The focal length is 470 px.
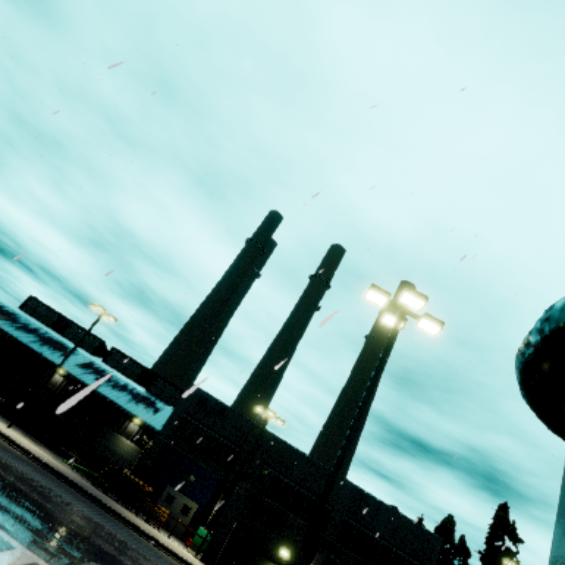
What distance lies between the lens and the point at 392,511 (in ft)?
142

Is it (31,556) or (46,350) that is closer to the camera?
(31,556)

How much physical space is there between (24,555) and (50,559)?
1273 mm

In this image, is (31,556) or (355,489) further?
(355,489)

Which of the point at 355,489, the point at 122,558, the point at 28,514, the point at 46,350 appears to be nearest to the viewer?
the point at 28,514

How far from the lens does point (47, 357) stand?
152 ft

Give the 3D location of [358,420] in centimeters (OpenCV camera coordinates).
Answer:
(206, 350, 1322)

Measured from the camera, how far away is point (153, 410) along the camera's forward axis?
48.6 m

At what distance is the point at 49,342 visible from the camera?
5003 cm

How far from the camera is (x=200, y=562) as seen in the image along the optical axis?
3268 cm

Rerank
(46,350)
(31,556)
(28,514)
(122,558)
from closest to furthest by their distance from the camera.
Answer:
(31,556)
(28,514)
(122,558)
(46,350)

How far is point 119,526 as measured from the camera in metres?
27.7

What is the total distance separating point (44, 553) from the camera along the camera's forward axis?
13.9 meters

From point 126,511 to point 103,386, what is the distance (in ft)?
52.4

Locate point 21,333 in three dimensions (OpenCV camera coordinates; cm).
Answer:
(-2556, 444, 4802)

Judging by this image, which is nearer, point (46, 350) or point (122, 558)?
point (122, 558)

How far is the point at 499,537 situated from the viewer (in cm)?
3838

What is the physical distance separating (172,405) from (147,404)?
5.67 metres

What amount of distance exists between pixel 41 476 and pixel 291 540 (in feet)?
54.8

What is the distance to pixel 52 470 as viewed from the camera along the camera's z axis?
3014 cm

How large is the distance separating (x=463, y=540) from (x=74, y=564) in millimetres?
67814

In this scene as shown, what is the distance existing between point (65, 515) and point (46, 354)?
1162 inches

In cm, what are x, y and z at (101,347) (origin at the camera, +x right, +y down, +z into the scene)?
(-2071, 673, 5644)
